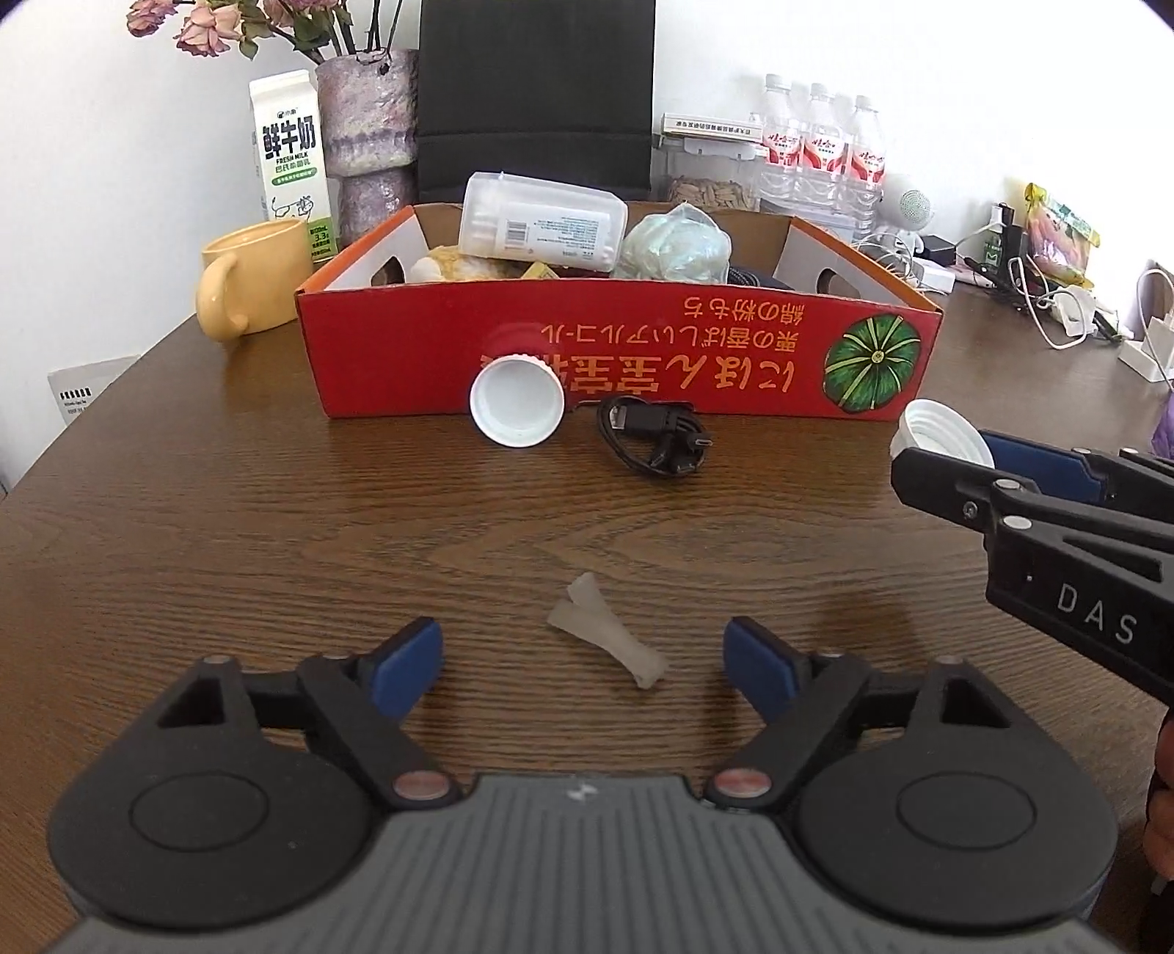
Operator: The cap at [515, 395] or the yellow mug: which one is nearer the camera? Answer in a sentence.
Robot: I'd say the cap.
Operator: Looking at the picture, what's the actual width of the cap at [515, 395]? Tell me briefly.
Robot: Looks like 42 mm.
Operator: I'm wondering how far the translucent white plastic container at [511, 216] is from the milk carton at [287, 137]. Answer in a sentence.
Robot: They're about 406 mm apart.
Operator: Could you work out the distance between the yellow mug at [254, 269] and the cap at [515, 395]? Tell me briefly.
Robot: approx 274 mm
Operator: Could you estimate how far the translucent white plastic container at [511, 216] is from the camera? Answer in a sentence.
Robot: I'd estimate 244 mm.
